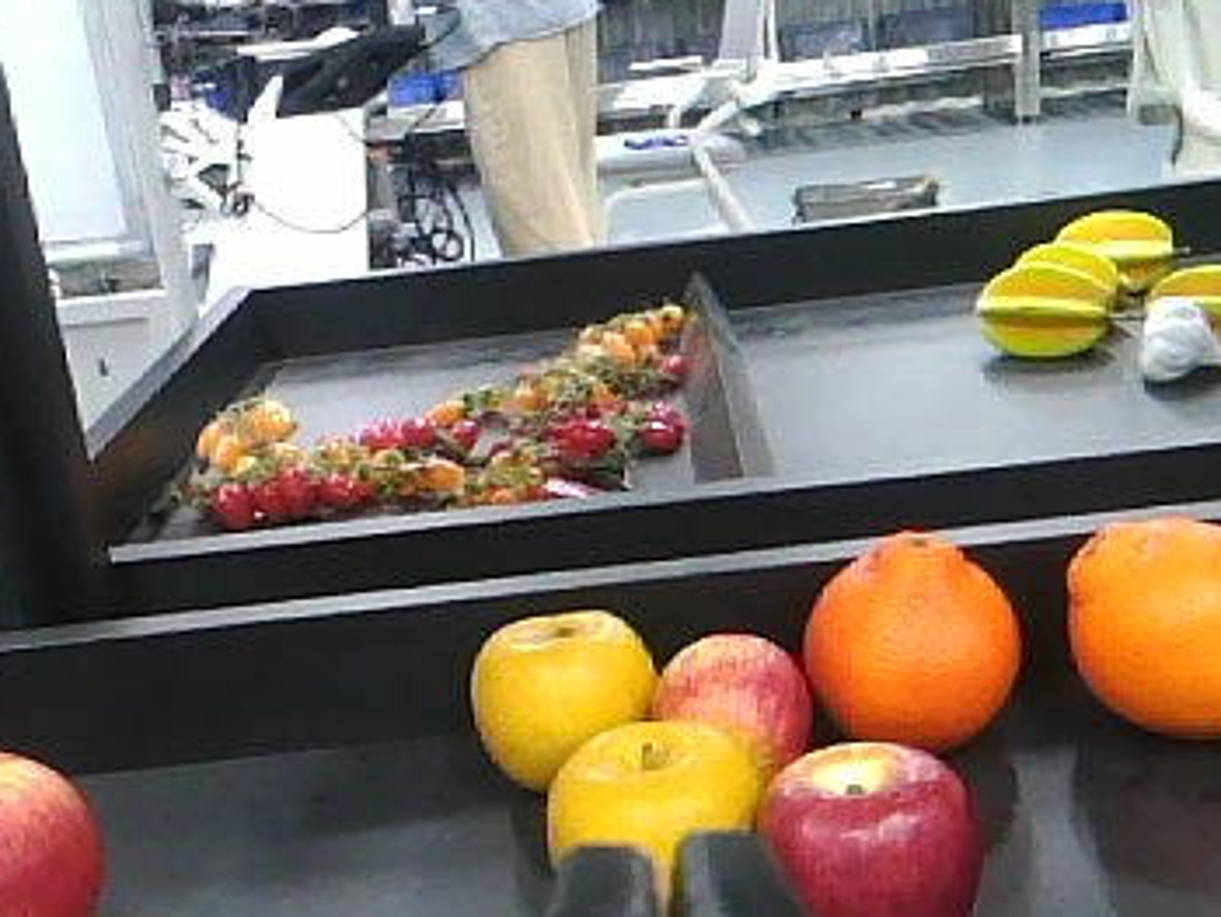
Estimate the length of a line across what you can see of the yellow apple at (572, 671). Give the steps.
True size ≈ 8.0 cm
Edge pixels: (482, 737), (631, 629)
Size in pixels = √((631 - 482)² + (737 - 629)²) = 184 px
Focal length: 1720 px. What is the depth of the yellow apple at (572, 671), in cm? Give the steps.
Distance = focal length · true size / size in pixels = 1720 · 8.0 / 184 = 74.8 cm
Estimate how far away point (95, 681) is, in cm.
81.8
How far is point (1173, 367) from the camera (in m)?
1.228
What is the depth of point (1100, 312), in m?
1.303
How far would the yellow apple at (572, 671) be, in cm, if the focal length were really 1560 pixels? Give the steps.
Distance = focal length · true size / size in pixels = 1560 · 8.0 / 184 = 67.8 cm
